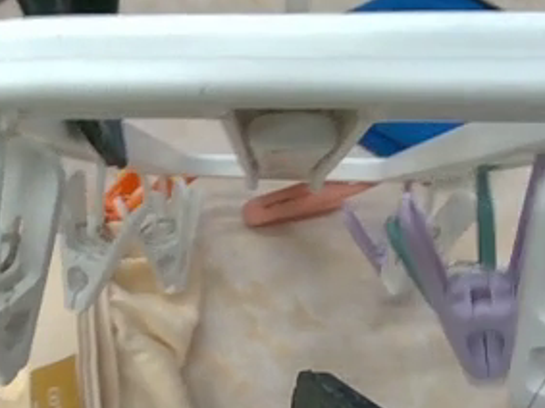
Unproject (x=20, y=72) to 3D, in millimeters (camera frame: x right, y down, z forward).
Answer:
(-36, -19, 117)

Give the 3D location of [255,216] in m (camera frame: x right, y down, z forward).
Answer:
(-0.011, 0.008, 0.472)

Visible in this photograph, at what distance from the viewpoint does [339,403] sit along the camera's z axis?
12.4cm

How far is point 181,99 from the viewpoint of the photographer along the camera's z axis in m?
0.116

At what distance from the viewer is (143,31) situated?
0.115 meters

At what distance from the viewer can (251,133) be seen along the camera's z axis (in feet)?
0.450

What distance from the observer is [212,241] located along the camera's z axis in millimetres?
462

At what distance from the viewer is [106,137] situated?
0.180m

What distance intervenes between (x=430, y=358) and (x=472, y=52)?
12.69 inches

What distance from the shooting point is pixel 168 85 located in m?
0.114

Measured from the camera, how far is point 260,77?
0.113m

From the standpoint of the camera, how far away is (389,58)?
0.372 feet

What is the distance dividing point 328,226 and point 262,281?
0.057 metres

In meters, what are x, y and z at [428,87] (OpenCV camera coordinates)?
(0.020, -0.015, 0.114)
